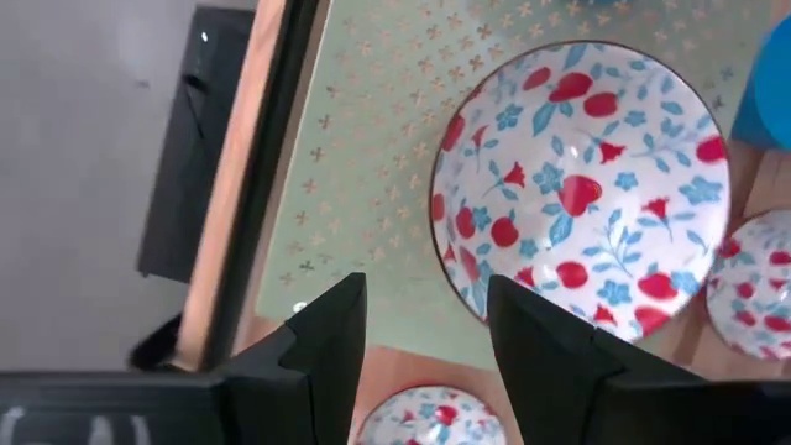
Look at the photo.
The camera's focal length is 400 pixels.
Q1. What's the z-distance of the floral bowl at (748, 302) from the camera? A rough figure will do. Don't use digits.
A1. thirty-five centimetres

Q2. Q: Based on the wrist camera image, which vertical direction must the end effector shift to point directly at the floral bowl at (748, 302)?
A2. down

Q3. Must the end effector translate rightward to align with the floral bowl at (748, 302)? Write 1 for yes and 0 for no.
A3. 1

